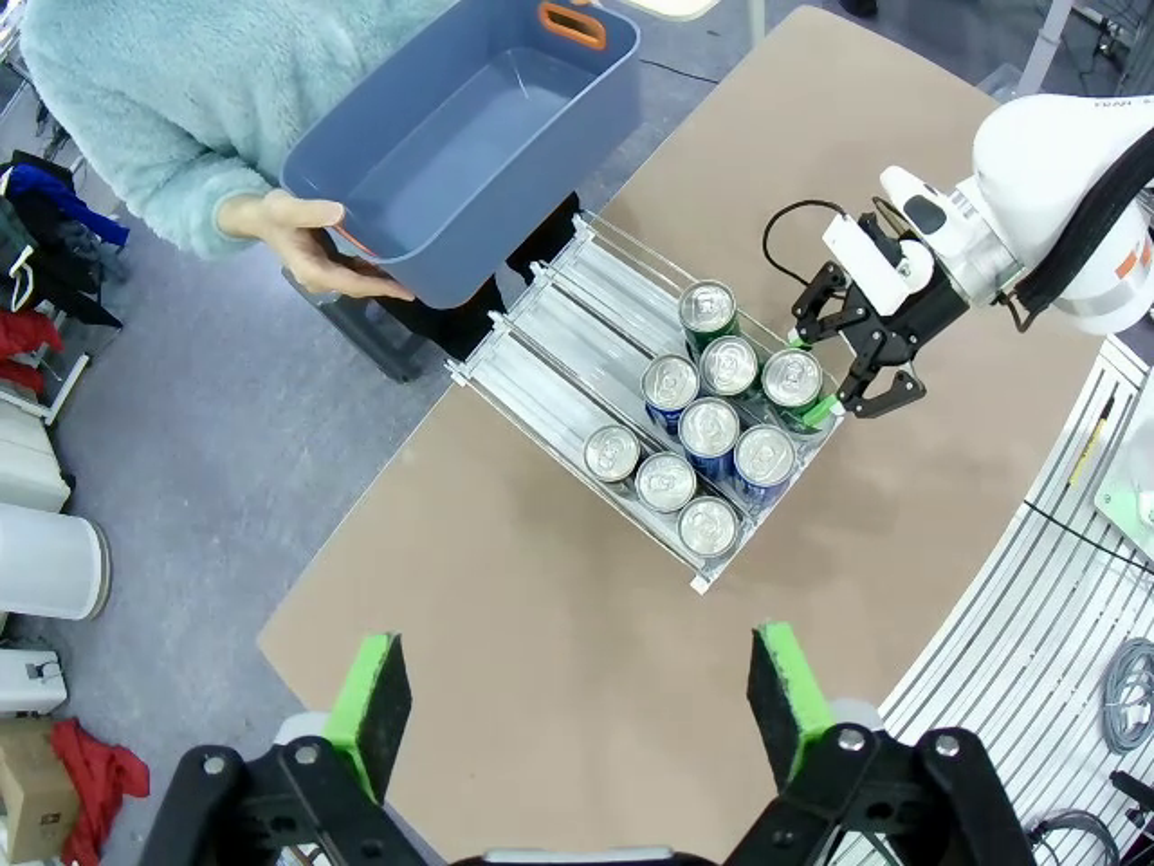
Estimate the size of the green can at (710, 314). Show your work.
Actual span ≈ 5.2 cm
Edges: (681, 325), (736, 306)
Apparent span = √((736 − 681)² + (325 − 306)²) = 58 px
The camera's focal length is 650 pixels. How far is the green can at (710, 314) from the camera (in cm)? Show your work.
Depth = focal length × actual span ÷ apparent span = 650 × 5.2 ÷ 58 = 58.3 cm
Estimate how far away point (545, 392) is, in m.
0.725
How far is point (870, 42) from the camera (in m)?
0.736
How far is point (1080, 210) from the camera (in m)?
0.285
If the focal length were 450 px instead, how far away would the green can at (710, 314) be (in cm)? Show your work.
Depth = focal length × actual span ÷ apparent span = 450 × 5.2 ÷ 58 = 40.3 cm
